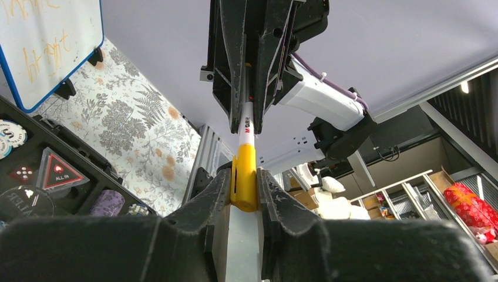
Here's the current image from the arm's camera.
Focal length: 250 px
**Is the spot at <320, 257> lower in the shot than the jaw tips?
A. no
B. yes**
B

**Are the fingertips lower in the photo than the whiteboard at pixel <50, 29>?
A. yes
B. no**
A

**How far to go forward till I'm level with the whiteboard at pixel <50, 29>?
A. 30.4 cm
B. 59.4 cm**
A

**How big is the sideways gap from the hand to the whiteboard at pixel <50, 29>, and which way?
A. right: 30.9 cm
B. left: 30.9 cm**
B

